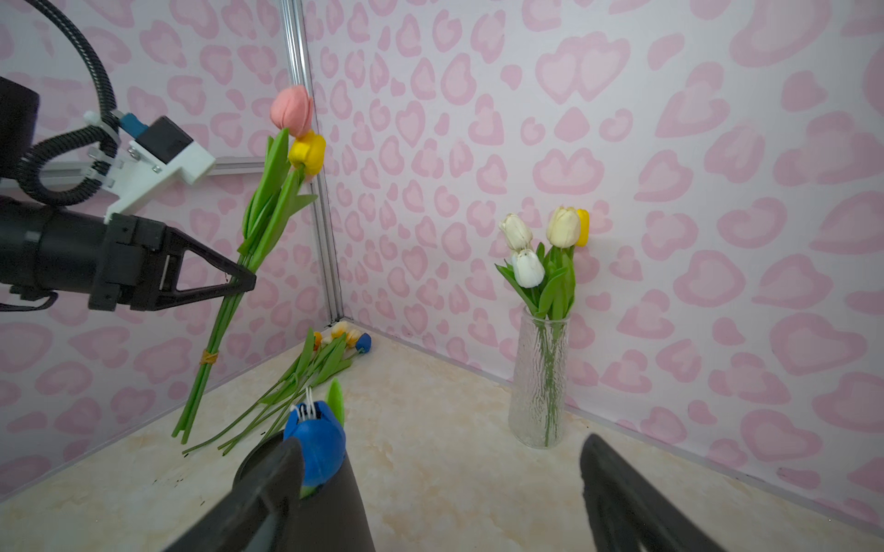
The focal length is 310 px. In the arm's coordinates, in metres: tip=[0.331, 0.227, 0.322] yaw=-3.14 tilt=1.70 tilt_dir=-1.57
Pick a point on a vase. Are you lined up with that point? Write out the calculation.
Vase: at (541, 355)
Where the gripper would land if lowered vertically: below the image
Offset right in the image ≈ 0.140 m
Offset up in the image ≈ 0.302 m
Image right, in the arm's axes = (cos(yaw), sin(yaw)) = (cos(-3.14), sin(-3.14)) = (-1.000, -0.002)
Image up, in the arm's axes = (-sin(yaw), cos(yaw)) = (0.002, -1.000)
Move = offset right × image right + offset up × image up = 0.140 × (-1.000, -0.002) + 0.302 × (0.002, -1.000) = (-0.139, -0.302) m
Target = tip + move = (0.331, 0.227) + (-0.139, -0.302) = (0.192, -0.075) m
Distance to move = √((-0.139)² + (-0.302)²) = 0.332 m
Lined up (within 0.02 m)? 0.332 ≥ 0.02, so no
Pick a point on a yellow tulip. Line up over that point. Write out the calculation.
Yellow tulip: at (308, 148)
Where the gripper would land if lowered vertically: below the image
Offset right in the image ≈ -0.125 m
Offset up in the image ≈ 0.258 m
Image right, in the arm's axes = (cos(yaw), sin(yaw)) = (cos(-3.14), sin(-3.14)) = (-1.000, -0.002)
Image up, in the arm's axes = (-sin(yaw), cos(yaw)) = (0.002, -1.000)
Move = offset right × image right + offset up × image up = -0.125 × (-1.000, -0.002) + 0.258 × (0.002, -1.000) = (0.126, -0.258) m
Target = tip + move = (0.331, 0.227) + (0.126, -0.258) = (0.457, -0.031) m
Distance to move = √(0.126² + (-0.258)²) = 0.287 m
Lined up to begin with (within 0.02 m)? 0.287 ≥ 0.02, so no
